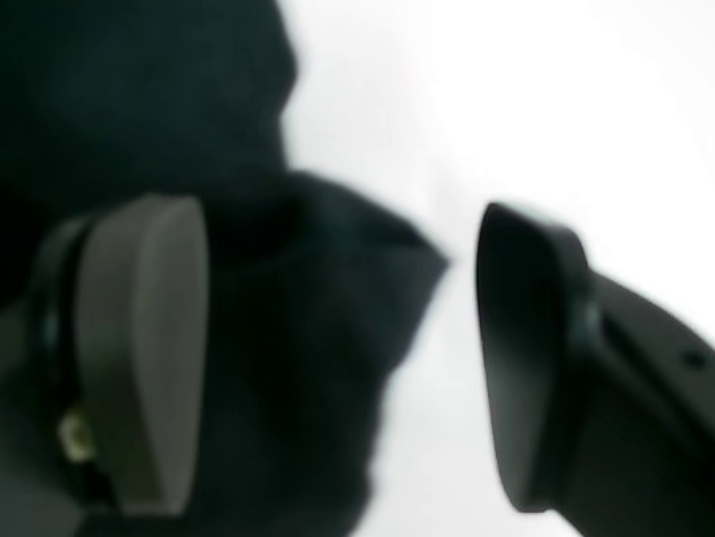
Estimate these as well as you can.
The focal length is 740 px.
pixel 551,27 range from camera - 0.255 meters.
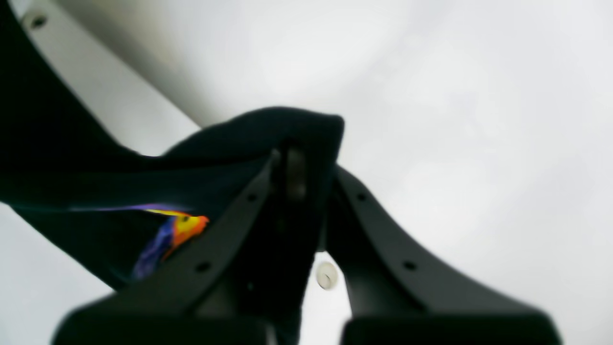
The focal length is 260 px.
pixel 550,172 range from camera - 0.482 meters.
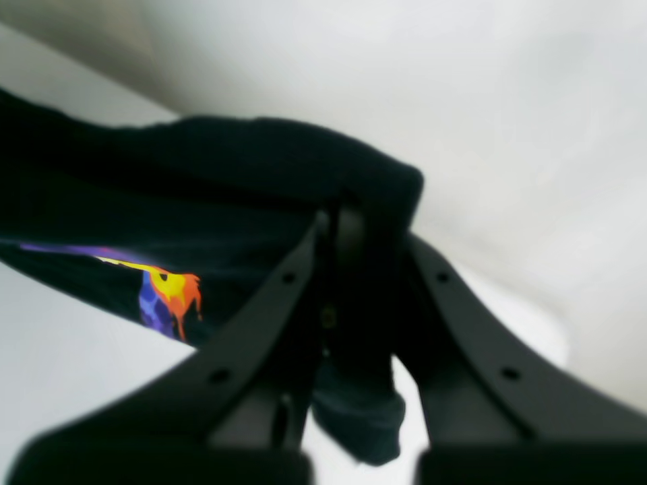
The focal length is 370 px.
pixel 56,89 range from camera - 0.641 meters.
